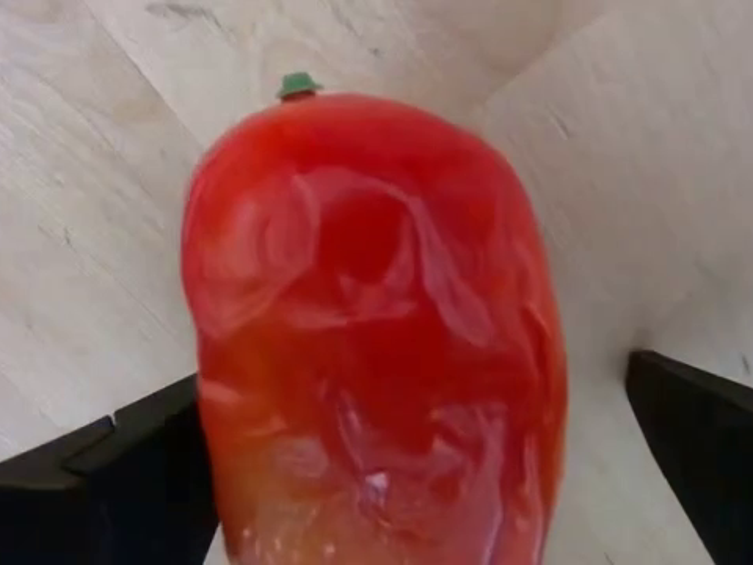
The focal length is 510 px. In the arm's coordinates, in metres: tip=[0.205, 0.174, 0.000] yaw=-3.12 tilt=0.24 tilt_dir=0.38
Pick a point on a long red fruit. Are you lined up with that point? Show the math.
Long red fruit: at (385, 390)
Spot straight below the gripper: (442, 369)
Offset right in the image ≈ -0.004 m
Offset up in the image ≈ 0.021 m, ignoring height (the point only appears below the landing spot because of the viewpoint)
Image right, in the arm's axes = (cos(yaw), sin(yaw)) = (cos(-3.12), sin(-3.12)) = (-1.000, -0.022)
Image up, in the arm's axes = (-sin(yaw), cos(yaw)) = (0.022, -1.000)
Move = offset right × image right + offset up × image up = -0.004 × (-1.000, -0.022) + 0.021 × (0.022, -1.000) = (0.004, -0.021) m
Goal = tip + move = (0.205, 0.174) + (0.004, -0.021) = (0.209, 0.153) m
Length of the move = √(0.004² + (-0.021)²) = 0.021 m
Lined up (within 0.02 m)? 0.021 ≥ 0.02, so no
